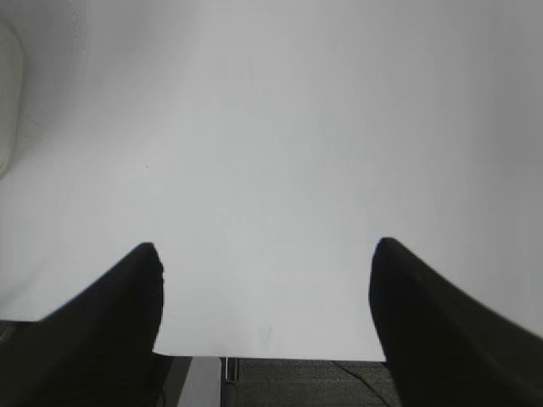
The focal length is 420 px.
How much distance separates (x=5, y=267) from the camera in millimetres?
342

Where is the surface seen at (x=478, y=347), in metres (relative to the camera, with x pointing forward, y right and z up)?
(0.069, 0.034, -0.026)

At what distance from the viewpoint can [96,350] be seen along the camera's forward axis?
7.8cm

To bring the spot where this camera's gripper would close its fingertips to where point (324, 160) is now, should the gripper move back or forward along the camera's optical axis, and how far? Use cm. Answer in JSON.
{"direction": "forward", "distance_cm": 22.1}

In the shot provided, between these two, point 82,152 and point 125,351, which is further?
point 82,152

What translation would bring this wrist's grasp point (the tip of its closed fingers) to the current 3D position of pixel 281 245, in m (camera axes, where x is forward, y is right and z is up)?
(0.223, 0.008, -0.022)

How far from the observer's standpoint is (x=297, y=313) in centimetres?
34.6

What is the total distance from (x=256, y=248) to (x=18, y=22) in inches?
10.34

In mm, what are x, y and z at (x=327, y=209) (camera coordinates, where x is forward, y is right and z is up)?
(344, 45, -17)

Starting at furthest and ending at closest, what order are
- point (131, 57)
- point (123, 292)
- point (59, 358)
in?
point (131, 57), point (123, 292), point (59, 358)

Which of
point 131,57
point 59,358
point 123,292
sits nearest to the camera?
point 59,358

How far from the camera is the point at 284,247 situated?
344mm

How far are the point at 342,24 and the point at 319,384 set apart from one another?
1.199 meters

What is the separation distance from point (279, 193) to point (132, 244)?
5.03 inches

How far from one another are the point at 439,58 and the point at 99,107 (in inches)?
10.93

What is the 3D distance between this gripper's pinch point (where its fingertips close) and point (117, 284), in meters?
0.044

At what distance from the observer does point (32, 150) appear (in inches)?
13.33

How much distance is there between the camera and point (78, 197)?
1.120 feet

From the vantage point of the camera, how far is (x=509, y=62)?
13.46 inches

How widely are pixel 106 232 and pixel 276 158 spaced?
0.152m

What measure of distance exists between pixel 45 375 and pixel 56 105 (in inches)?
12.71

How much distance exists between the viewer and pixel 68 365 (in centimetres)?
6.7

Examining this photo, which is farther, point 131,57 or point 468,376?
point 131,57

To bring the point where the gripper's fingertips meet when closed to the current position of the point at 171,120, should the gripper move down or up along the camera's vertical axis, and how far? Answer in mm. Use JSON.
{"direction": "up", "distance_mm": 80}

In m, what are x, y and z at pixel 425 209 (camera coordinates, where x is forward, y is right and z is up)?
(0.345, 0.126, -0.017)

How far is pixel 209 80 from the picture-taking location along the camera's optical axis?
338mm

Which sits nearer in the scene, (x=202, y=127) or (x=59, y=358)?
(x=59, y=358)
